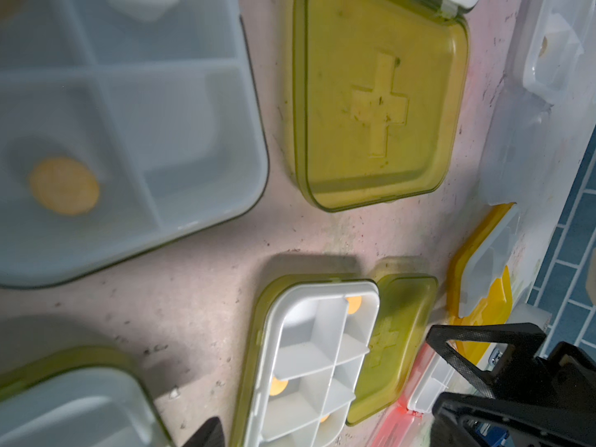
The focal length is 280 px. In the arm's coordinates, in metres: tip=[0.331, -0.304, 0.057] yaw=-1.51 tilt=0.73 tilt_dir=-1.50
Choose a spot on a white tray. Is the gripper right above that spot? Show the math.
White tray: pixel (315, 349)
Where the gripper would land: (282, 370)
Error right in the image ≈ 0.023 m
Error up in the image ≈ -0.007 m (measured in the arm's xy plane; from this camera angle, the point appears above the landing spot)
Image right, in the arm's axes = (cos(yaw), sin(yaw)) = (cos(-1.51), sin(-1.51)) = (0.061, -0.998)
Image up, in the arm's axes = (-sin(yaw), cos(yaw)) = (0.998, 0.061)
Move = error right × image right + error up × image up = 0.023 × (0.061, -0.998) + (-0.007) × (0.998, 0.061) = (-0.006, -0.023) m
New position = tip + move = (0.331, -0.304) + (-0.006, -0.023) = (0.325, -0.327) m
Length of the move = √((-0.006)² + (-0.023)²) = 0.024 m
Lined up (within 0.02 m)? 0.024 ≥ 0.02, so no
